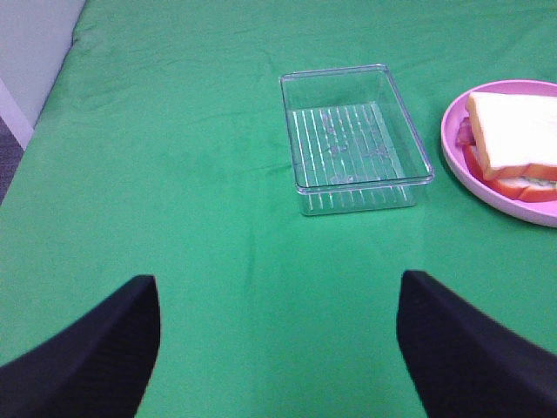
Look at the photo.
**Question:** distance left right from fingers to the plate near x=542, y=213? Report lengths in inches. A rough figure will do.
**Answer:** Right: 10 in.

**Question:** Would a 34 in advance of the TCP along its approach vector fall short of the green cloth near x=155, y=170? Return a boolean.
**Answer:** False

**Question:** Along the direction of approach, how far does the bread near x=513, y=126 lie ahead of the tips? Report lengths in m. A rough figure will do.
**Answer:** 0.33 m.

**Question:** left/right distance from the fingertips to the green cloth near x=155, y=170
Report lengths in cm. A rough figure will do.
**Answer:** Left: 13 cm.

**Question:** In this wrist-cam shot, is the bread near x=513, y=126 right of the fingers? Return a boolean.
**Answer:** True

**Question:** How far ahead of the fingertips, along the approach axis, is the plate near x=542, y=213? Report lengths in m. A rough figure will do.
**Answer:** 0.26 m.

